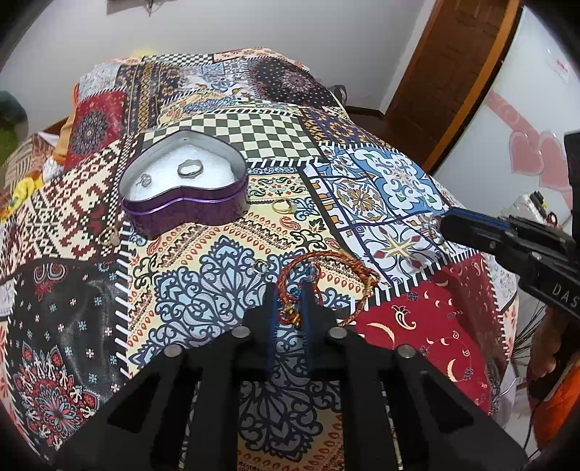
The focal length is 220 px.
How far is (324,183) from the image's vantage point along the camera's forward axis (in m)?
0.218

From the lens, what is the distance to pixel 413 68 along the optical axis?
1343 mm

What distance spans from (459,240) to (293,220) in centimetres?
12.9

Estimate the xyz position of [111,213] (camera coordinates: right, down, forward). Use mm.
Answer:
(-160, -17, 151)

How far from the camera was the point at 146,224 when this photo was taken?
0.134 metres

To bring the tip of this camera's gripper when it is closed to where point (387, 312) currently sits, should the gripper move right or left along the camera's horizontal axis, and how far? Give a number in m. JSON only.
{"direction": "right", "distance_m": 0.062}

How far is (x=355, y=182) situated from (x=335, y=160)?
0.040m

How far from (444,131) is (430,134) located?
0.148m

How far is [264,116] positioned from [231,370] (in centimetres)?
28.9

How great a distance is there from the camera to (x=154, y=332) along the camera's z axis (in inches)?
4.08

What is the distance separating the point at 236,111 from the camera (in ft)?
0.848

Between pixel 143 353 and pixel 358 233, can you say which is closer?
pixel 143 353

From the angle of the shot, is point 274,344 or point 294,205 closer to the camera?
point 274,344

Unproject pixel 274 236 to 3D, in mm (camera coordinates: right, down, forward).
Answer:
(-12, 2, 167)

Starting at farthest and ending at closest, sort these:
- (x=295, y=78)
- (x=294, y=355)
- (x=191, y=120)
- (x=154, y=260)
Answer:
(x=295, y=78) > (x=191, y=120) > (x=154, y=260) > (x=294, y=355)

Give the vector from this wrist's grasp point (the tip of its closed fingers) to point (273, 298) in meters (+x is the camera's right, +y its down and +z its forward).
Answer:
(-0.008, -0.003, -0.027)

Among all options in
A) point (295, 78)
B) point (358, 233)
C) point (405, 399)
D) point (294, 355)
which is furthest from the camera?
point (295, 78)

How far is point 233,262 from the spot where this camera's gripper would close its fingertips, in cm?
4.1

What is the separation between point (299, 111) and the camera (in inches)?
12.20

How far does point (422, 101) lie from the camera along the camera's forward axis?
140.4 cm

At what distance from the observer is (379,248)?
177 millimetres

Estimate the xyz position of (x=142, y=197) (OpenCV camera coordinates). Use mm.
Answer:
(-107, -26, 134)

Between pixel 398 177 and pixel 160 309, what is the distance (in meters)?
0.296

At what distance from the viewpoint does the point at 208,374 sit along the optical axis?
57mm

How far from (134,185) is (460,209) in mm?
237

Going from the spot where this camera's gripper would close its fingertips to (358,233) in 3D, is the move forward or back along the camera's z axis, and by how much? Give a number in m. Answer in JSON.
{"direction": "forward", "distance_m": 0.054}

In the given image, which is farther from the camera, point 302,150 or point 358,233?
point 302,150
